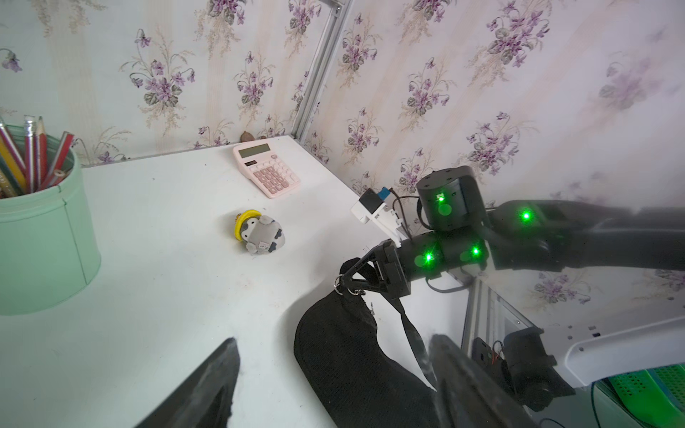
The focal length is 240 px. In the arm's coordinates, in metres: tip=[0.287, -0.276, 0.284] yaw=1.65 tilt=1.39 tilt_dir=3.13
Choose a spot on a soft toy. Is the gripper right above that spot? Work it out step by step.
Soft toy: pixel (258, 230)
Spot straight below the gripper: below the picture
Error right in the picture ≈ -0.043 m
Error up in the picture ≈ 0.254 m
Picture right, in the arm's axes = (cos(yaw), sin(yaw)) = (cos(1.65), sin(1.65)) = (-0.079, 0.997)
Picture up, in the arm's axes = (-sin(yaw), cos(yaw)) = (-0.997, -0.079)
Move = error right * picture right + error up * picture up = -0.043 * (-0.079, 0.997) + 0.254 * (-0.997, -0.079) = (-0.250, -0.063) m
Goal = tip + move = (0.287, -0.276) + (-0.250, -0.063) = (0.037, -0.339) m
Length of the move = sqrt((-0.250)^2 + (-0.063)^2) = 0.258 m
Lined up (within 0.02 m)? 0.258 >= 0.02, so no
